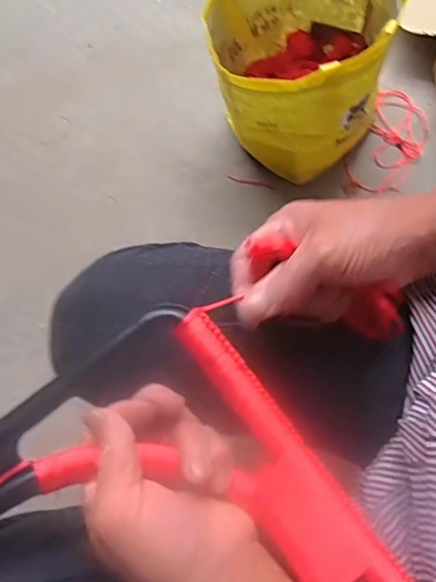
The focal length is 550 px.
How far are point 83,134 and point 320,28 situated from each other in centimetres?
42.2

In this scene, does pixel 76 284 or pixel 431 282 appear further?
pixel 76 284

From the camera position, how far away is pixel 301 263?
338mm

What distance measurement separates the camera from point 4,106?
0.927 meters

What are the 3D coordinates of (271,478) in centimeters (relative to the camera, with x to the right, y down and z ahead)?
(3.4, 10.8, 34.9)

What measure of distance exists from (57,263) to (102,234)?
7.8cm

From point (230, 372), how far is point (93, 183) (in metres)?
0.617

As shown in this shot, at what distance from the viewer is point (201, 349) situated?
14.05 inches

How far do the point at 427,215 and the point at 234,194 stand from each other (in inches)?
21.50

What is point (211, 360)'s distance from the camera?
35.7 cm

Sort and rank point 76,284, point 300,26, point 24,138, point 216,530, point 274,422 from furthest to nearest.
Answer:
point 24,138, point 300,26, point 76,284, point 274,422, point 216,530

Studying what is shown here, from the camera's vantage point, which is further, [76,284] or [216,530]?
[76,284]

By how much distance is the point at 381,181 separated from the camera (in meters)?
0.837

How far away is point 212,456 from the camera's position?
336 mm

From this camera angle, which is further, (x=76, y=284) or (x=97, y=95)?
(x=97, y=95)

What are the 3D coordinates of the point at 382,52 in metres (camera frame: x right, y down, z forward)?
(0.200, -0.294, 0.624)

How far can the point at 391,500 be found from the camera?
372 millimetres

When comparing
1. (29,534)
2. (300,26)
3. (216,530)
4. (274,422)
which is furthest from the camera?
(300,26)

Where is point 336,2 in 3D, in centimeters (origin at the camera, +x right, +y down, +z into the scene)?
(17.6, -43.5, 76.1)

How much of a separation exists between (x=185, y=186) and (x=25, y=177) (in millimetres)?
257

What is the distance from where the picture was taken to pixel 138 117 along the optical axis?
35.09 inches

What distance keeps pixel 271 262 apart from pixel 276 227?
0.024 metres

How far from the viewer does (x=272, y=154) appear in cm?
80.5
